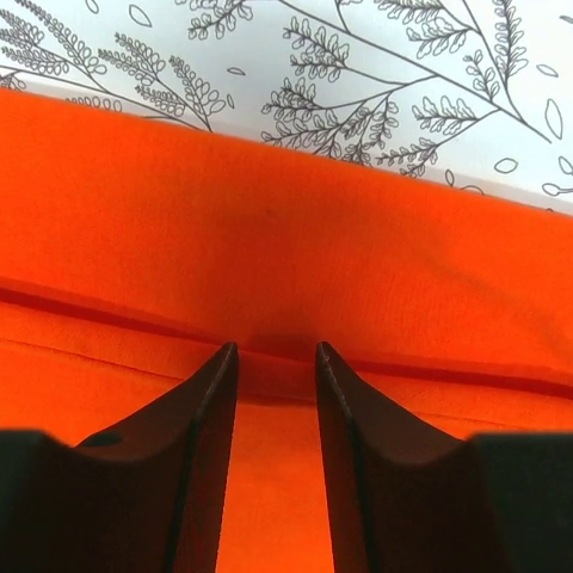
<question>How far do the arm's fingertips sit from the orange cloth at (84, 250) in centimetres? No need to be exact. Tell me briefly.</question>
<answer>Distance from the fingertips to the orange cloth at (84, 250): 7cm.</answer>
